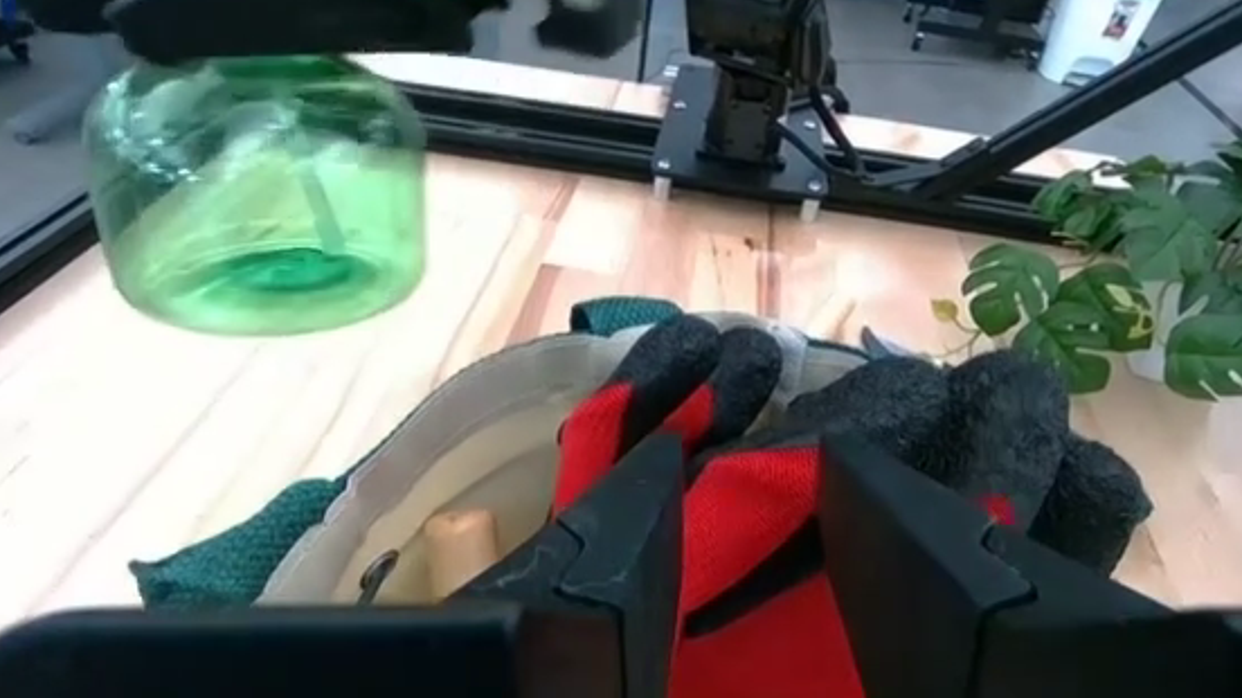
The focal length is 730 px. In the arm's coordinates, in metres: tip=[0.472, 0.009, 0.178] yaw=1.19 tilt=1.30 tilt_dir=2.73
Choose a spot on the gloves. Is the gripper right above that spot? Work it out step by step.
Gloves: pixel (748, 503)
Going straight down, the gripper lands at: (743, 520)
Error right in the image ~ 0.001 m
Error up in the image ~ 0.003 m
Image right, in the arm's axes = (cos(yaw), sin(yaw)) = (cos(1.19), sin(1.19)) = (0.372, 0.928)
Image up, in the arm's axes = (-sin(yaw), cos(yaw)) = (-0.928, 0.372)
Move = error right * image right + error up * image up = 0.001 * (0.372, 0.928) + 0.003 * (-0.928, 0.372) = (-0.002, 0.002) m
Target = tip + move = (0.472, 0.009) + (-0.002, 0.002) = (0.470, 0.011) m
Length of the move = sqrt((-0.002)**2 + 0.002**2) = 0.003 m
Lined up (within 0.02 m)? 0.003 < 0.02, so yes
